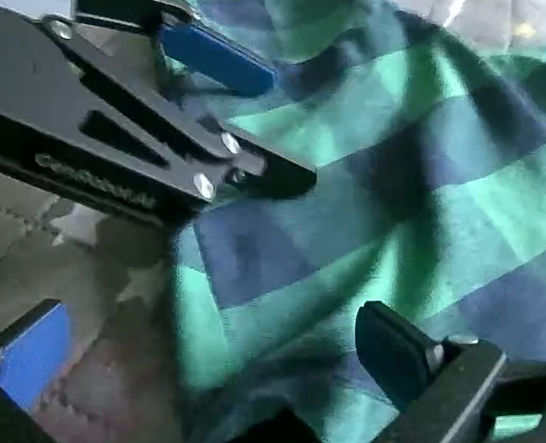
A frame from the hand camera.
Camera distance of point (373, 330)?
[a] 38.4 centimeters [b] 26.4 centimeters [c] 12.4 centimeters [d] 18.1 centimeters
[c]
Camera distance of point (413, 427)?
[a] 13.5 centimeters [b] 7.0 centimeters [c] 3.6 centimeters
[b]
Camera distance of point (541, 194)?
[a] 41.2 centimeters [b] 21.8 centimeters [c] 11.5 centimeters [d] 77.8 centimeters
[b]
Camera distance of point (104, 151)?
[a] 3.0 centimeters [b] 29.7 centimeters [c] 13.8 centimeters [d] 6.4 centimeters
[c]
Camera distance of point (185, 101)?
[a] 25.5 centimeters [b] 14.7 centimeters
[a]
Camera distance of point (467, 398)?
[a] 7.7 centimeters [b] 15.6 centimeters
[a]
